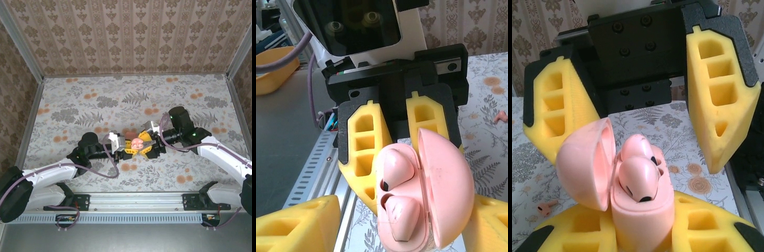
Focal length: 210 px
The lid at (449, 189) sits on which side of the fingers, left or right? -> right
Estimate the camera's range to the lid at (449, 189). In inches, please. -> around 2.8 in
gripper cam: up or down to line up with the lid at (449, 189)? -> up
